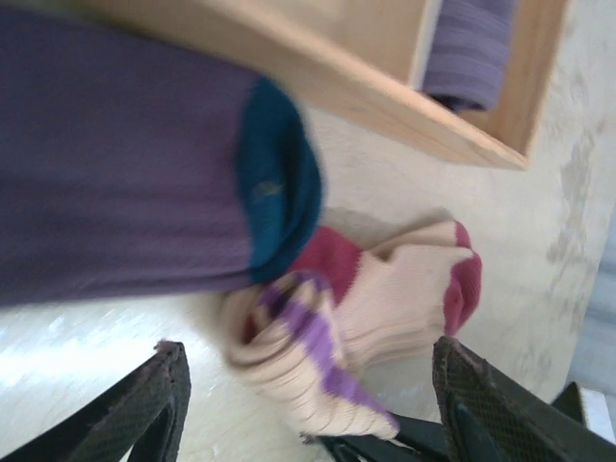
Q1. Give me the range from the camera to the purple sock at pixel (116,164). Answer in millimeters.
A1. The depth is 113 mm.

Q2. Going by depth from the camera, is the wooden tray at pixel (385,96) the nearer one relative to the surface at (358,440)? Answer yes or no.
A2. Yes.

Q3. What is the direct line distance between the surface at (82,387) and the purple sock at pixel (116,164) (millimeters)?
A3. 81 mm or so.

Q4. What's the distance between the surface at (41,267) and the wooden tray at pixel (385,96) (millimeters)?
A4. About 119 mm apart.

